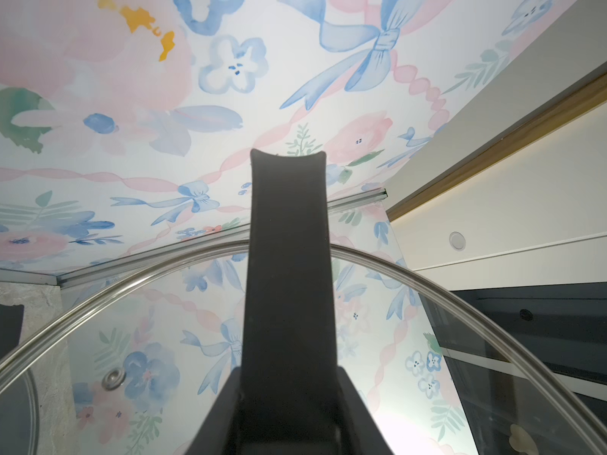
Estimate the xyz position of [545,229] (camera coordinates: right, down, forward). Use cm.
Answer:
(128.1, 1.1, 142.8)

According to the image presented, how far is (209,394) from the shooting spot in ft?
2.12

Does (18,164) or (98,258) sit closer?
(18,164)

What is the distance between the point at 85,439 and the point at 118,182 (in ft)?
2.08

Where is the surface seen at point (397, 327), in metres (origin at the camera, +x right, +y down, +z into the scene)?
(0.279, 0.282, 0.779)

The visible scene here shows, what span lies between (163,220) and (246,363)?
53.8 cm

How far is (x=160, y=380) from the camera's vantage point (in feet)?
2.08

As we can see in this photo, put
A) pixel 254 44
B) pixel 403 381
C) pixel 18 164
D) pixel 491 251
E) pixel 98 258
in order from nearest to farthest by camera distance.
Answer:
1. pixel 254 44
2. pixel 18 164
3. pixel 98 258
4. pixel 403 381
5. pixel 491 251

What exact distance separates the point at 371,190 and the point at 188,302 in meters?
0.65

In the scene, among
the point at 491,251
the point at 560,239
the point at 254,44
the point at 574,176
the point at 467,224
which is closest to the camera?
the point at 254,44

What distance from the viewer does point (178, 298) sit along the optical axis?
2.260 ft

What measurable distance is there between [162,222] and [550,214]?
70.74 inches

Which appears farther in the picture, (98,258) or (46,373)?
(98,258)

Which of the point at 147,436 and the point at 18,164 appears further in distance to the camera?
the point at 147,436

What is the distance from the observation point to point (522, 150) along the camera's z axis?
1439 millimetres

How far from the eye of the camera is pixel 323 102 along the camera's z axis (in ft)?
1.18

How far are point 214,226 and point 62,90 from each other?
47.7 centimetres

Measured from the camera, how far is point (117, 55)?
0.662 feet

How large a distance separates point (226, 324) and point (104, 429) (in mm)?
357

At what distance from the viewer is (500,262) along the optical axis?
66.94 inches

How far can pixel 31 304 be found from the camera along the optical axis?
49.3cm

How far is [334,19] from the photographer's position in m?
0.25

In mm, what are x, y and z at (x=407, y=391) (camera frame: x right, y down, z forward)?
(293, 438, 734)
